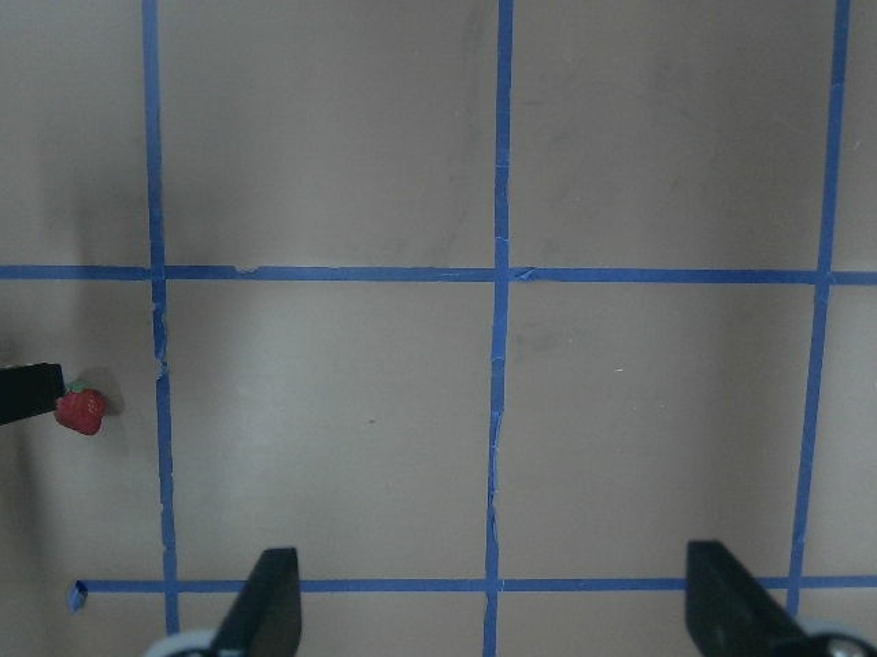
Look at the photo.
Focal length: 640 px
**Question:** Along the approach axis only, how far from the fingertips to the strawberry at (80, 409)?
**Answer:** 10.5 inches

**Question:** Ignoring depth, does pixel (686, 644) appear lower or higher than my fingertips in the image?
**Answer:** lower

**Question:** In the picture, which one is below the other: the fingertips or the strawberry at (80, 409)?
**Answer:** the fingertips

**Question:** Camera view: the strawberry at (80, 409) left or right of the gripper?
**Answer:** left

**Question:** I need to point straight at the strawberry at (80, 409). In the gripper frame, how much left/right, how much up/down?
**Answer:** 10.2 inches to the left and 1.0 inches down

